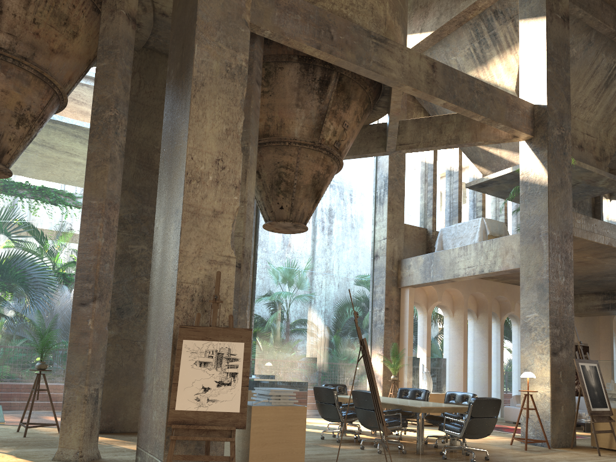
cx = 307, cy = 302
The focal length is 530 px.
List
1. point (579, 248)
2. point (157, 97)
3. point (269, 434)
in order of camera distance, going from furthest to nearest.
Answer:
point (579, 248)
point (157, 97)
point (269, 434)

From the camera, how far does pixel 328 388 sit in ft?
28.3

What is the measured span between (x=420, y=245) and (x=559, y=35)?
5716mm

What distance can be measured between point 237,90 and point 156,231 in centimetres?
187

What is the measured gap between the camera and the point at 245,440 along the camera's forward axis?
612cm

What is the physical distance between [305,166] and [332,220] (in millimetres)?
49152

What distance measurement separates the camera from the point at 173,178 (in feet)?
19.1

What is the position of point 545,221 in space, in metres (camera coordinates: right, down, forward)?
(4.31, -1.48, 9.60)

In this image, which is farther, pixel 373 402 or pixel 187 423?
pixel 373 402

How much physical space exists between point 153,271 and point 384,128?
6.78m

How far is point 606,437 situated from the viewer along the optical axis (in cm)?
917

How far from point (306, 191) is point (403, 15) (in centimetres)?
345

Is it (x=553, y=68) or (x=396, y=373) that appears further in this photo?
(x=396, y=373)

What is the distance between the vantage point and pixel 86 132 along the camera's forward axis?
4213cm

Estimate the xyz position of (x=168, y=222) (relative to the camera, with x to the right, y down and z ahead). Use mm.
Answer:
(-1532, -882, 5815)

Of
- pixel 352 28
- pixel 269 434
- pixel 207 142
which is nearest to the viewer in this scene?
pixel 207 142

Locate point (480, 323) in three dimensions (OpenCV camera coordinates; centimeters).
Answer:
(490, 59, 1497)

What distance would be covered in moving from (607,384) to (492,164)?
31875 millimetres

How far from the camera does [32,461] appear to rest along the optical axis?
5.95 meters

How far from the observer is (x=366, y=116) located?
9654mm

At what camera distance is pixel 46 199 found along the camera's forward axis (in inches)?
1546

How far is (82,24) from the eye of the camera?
717 centimetres
